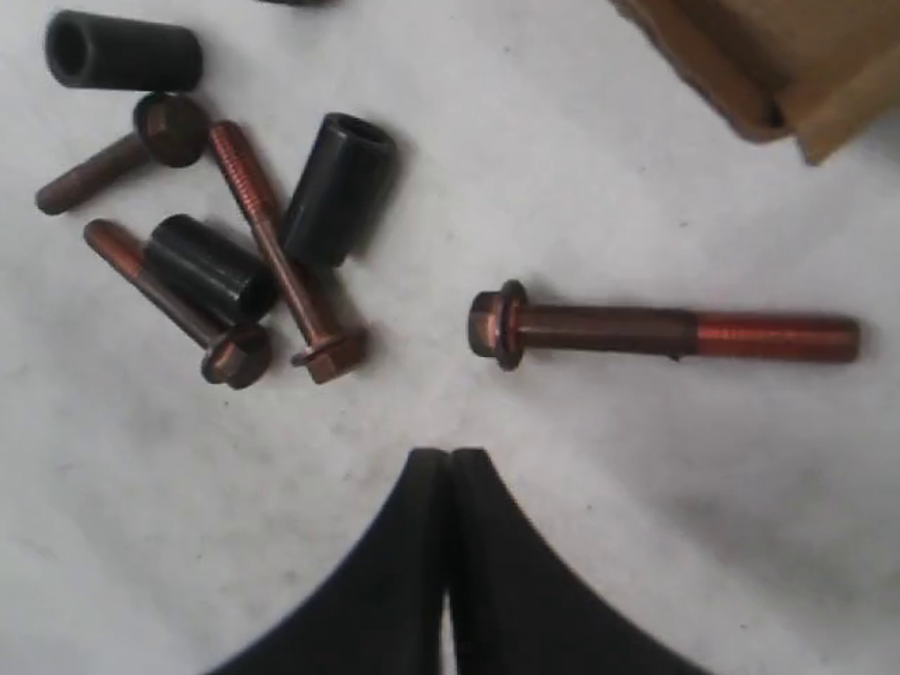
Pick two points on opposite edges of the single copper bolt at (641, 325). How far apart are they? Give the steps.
Physical size ≈ 7.7 cm
Endpoints: (467, 325), (859, 325)
Apparent size = 859 − 467 = 392 px
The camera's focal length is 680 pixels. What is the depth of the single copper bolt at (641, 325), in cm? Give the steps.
Depth = focal length × physical size / apparent size = 680 × 7.7 / 392 = 13.4 cm
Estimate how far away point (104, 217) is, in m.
0.227
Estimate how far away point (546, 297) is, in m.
0.161
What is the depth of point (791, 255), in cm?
13.5
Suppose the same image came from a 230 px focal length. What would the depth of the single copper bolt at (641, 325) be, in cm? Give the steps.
Depth = focal length × physical size / apparent size = 230 × 7.7 / 392 = 4.5 cm
